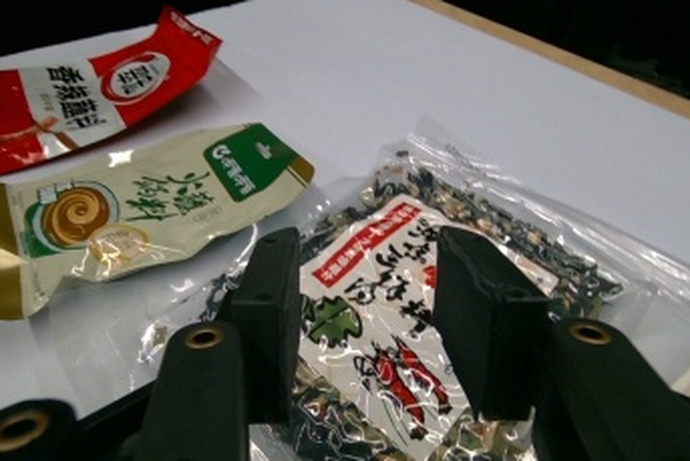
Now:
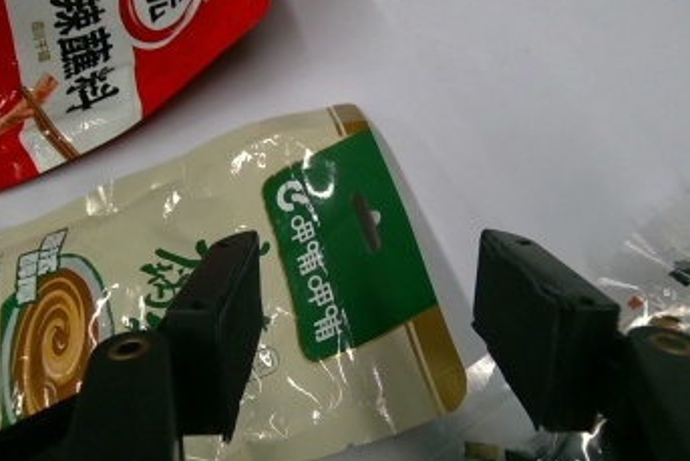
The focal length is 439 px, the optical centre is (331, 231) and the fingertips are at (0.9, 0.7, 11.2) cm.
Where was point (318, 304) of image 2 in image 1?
[241, 184]
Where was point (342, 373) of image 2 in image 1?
[256, 200]
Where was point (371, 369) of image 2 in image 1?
[271, 192]
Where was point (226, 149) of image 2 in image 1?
[180, 140]
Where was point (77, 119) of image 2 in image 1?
[78, 131]
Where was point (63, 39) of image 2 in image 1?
[62, 102]
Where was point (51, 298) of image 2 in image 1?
[70, 198]
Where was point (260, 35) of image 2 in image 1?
[192, 101]
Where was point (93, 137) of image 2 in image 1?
[91, 137]
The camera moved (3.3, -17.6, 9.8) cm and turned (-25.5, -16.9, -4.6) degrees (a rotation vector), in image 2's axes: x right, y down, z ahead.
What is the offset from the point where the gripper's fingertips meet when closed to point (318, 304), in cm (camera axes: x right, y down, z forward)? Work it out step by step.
In image 1: (241, 184)
Lens distortion: small
Corrected for the turn = (241, 184) rotated by (25.5, 16.9, 4.6) degrees = (384, -41)
Parallax in y = -41 − 304 = -345 px
Pixels from centre = -41 − 231 = -272 px
Depth = (focal length × move down − pixels from centre × move ahead) / parallax = (439 × (-17.6) − (-272) × 9.8) / (-345) = (-7726.4 − (-2665.6)) / (-345) = -5060.8 / (-345) = 14.7 cm
Right of the camera = (x − centre x) × depth / focal length = (318 − 331) × 14.7 / 439 = -0.4 cm
Down from the camera = (y − centre y) × depth / focal length = (304 − 231) × 14.7 / 439 = 2.4 cm
Offset = (right, down, depth) − fingertips = (-0.4, 2.4, 14.7) − (0.9, 0.7, 11.2) = (-1.3, 1.7, 3.5) cm
Would closing now pinch that exact spot? no
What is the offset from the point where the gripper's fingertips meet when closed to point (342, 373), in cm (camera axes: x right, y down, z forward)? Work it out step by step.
In image 1: (256, 200)
Lens distortion: small
Corrected for the turn = (256, 200) rotated by (25.5, 16.9, 4.6) degrees = (399, -20)
Parallax in y = -20 − 373 = -393 px
Pixels from centre = -20 − 231 = -251 px
Depth = (focal length × move down − pixels from centre × move ahead) / parallax = (439 × (-17.6) − (-251) × 9.8) / (-393) = (-7726.4 − (-2459.8)) / (-393) = -5266.6 / (-393) = 13.4 cm
Right of the camera = (x − centre x) × depth / focal length = (342 − 331) × 13.4 / 439 = 0.3 cm
Down from the camera = (y − centre y) × depth / focal length = (373 − 231) × 13.4 / 439 = 4.3 cm
Offset = (right, down, depth) − fingertips = (0.3, 4.3, 13.4) − (0.9, 0.7, 11.2) = (-0.6, 3.6, 2.2) cm
Would closing now pinch that exact spot? no
